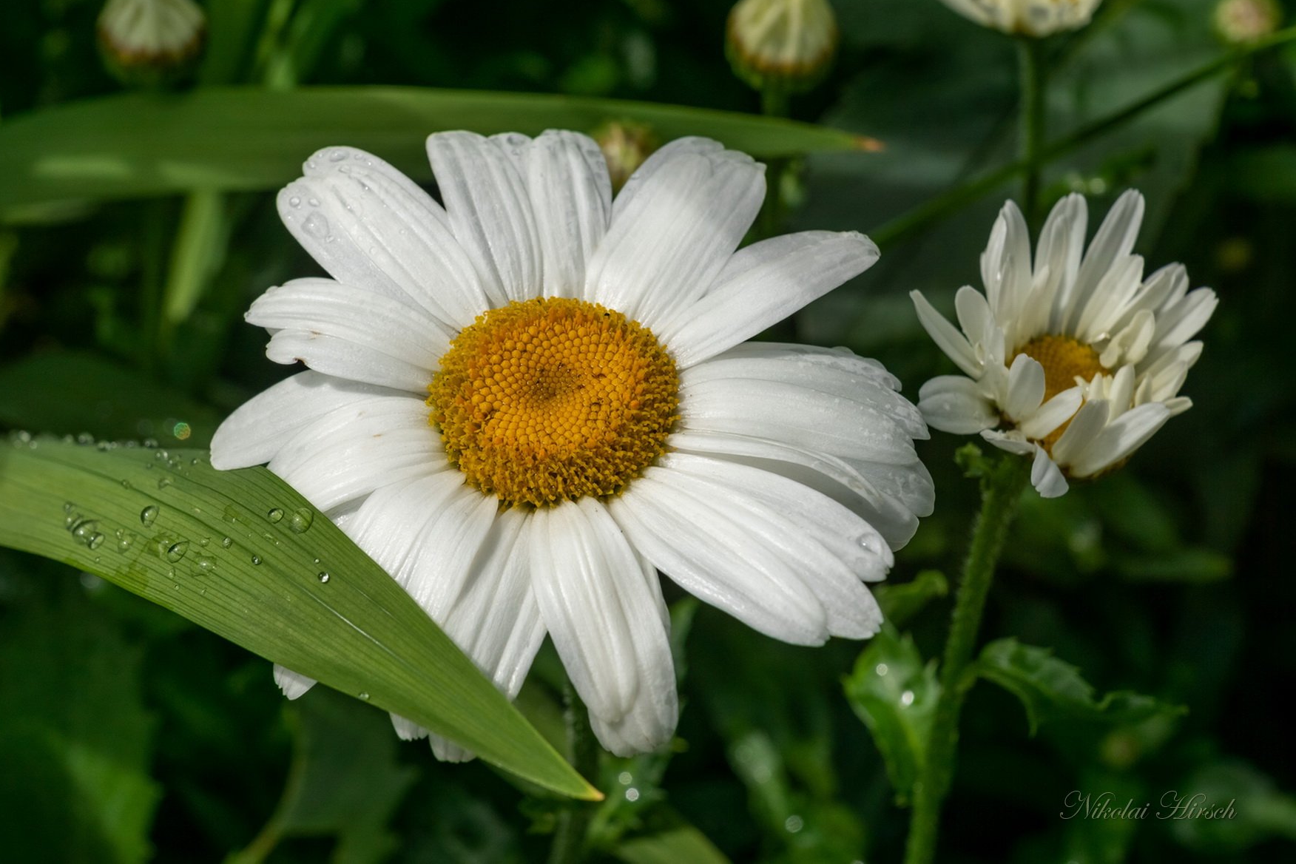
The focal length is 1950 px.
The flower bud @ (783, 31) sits 215 millimeters from the camera.
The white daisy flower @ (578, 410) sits 164 millimeters from the camera.
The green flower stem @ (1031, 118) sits 218 millimeters from the camera.
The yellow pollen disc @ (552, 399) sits 164 millimeters from the camera.
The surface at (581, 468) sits 163 millimeters from the camera.
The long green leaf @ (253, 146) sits 209 millimeters from the camera.
